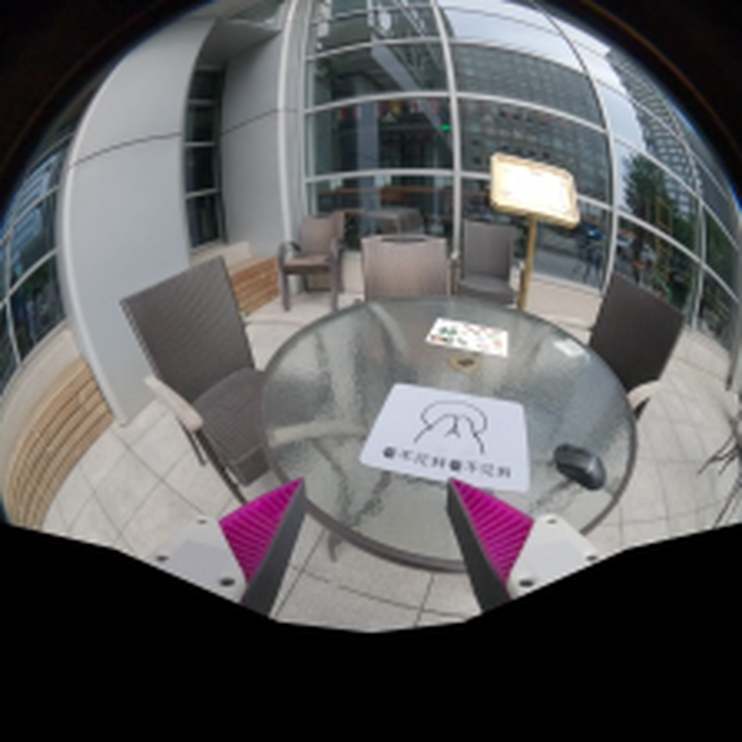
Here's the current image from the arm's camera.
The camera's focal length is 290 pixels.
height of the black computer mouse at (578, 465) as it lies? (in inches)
1.7 inches.

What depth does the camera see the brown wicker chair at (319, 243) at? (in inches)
120.3 inches.

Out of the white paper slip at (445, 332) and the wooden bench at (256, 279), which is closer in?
The white paper slip.

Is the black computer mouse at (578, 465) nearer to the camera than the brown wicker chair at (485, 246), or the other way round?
The black computer mouse.

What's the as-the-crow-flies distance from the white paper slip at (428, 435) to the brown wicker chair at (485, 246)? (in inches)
100.4 inches.

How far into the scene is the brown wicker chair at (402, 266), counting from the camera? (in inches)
62.6 inches.

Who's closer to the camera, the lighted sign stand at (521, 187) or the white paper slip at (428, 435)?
The white paper slip.

